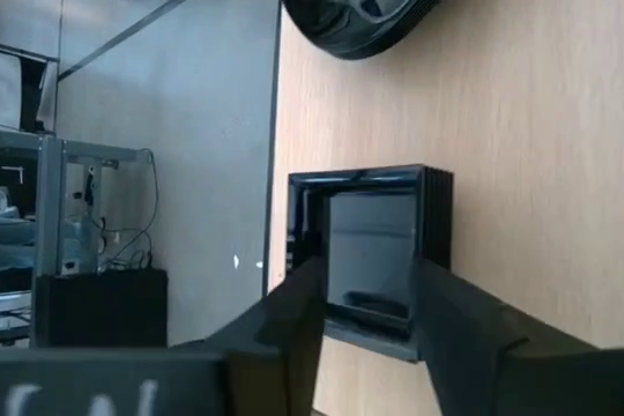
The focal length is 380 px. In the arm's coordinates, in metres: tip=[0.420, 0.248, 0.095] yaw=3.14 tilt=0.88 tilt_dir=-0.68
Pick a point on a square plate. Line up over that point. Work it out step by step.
Square plate: pixel (370, 257)
Where the gripper would land: (403, 276)
Gap right in the picture ≈ -0.012 m
Gap up in the picture ≈ 0.007 m
Picture right, in the arm's axes = (cos(yaw), sin(yaw)) = (cos(3.14), sin(3.14)) = (-1.000, 0.002)
Picture up, in the arm's axes = (-sin(yaw), cos(yaw)) = (-0.002, -1.000)
Move = gap right × picture right + gap up × picture up = -0.012 × (-1.000, 0.002) + 0.007 × (-0.002, -1.000) = (0.012, -0.007) m
Target = tip + move = (0.420, 0.248) + (0.012, -0.007) = (0.432, 0.241) m
Distance to move = √(0.012² + (-0.007)²) = 0.014 m
Lined up before moving (within 0.02 m)? 0.014 < 0.02, so yes
